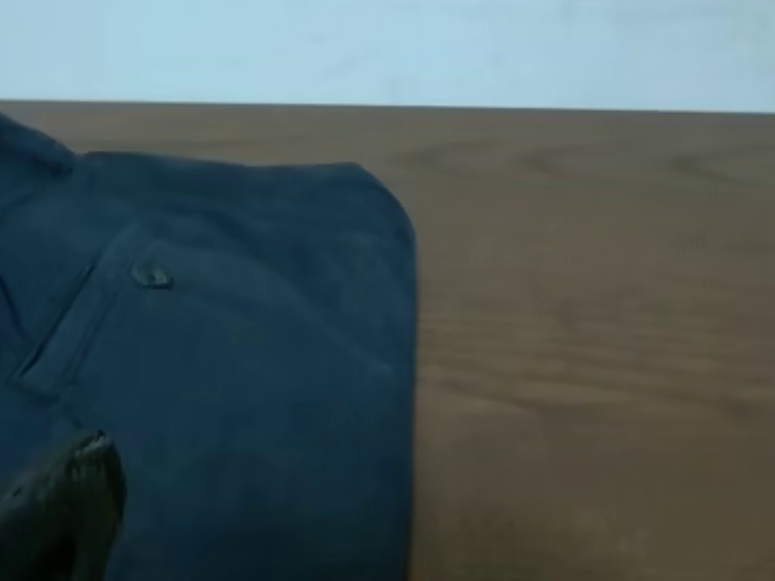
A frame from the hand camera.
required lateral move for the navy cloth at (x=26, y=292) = left
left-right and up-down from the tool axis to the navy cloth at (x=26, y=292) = 0.152 meters to the left and 0.061 meters down
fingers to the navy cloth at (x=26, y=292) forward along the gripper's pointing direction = 0.138 meters
